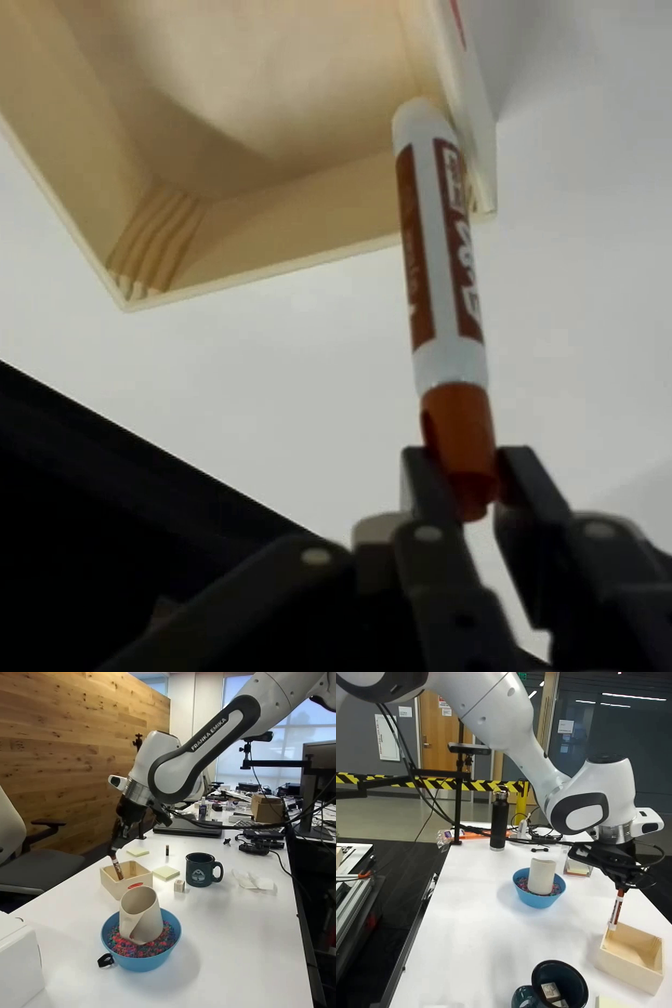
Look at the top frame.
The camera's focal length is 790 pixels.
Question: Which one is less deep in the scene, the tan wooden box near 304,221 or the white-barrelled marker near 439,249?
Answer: The white-barrelled marker is closer.

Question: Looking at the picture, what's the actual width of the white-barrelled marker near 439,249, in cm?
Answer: Looks like 1.6 centimetres.

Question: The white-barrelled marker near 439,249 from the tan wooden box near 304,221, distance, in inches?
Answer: Close to 3.4 inches.

